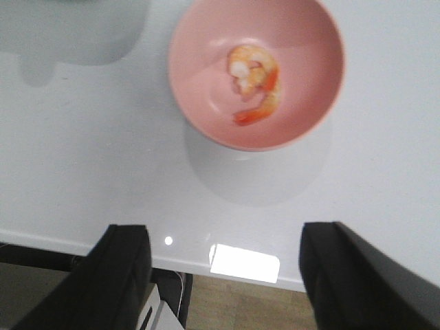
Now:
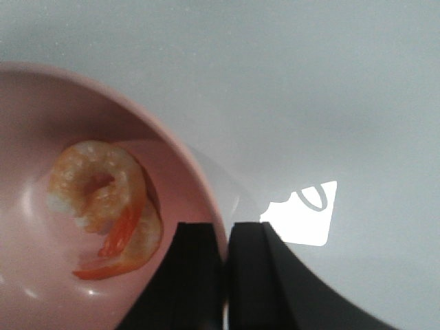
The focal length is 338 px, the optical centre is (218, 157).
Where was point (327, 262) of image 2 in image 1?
[362, 124]
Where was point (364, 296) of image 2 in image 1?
[380, 146]
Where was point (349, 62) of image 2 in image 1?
[378, 24]
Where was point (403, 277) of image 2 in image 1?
[400, 137]
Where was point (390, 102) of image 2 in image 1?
[395, 45]
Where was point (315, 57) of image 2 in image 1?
[363, 19]
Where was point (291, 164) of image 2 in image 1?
[348, 67]
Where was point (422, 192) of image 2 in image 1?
[409, 91]
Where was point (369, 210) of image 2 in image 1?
[384, 97]
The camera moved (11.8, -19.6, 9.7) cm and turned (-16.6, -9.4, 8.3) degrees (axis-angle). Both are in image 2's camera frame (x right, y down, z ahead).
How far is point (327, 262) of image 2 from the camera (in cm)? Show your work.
Match in image 1: (362, 124)
Lens distortion: small
With the camera's turn undone = (362, 124) rotated by (16.6, 9.4, -8.3) degrees = (435, -19)
Disparity in y = -19 - 262 = -281 px
Pixels from centre = -19 - 157 = -176 px
Depth = (focal length * move down - pixels from centre * move ahead) / disparity = (338 * (-19.6) - (-176) * 9.7) / (-281) = (-6624.8 - (-1707.2)) / (-281) = -4917.6 / (-281) = 17.5 cm
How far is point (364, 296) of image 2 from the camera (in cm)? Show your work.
Match in image 1: (380, 146)
Lens distortion: small
With the camera's turn undone = (380, 146) rotated by (16.6, 9.4, -8.3) degrees = (458, 5)
Disparity in y = 5 - 296 = -291 px
Pixels from centre = 5 - 157 = -152 px
Depth = (focal length * move down - pixels from centre * move ahead) / disparity = (338 * (-19.6) - (-152) * 9.7) / (-291) = (-6624.8 - (-1474.4)) / (-291) = -5150.4 / (-291) = 17.7 cm
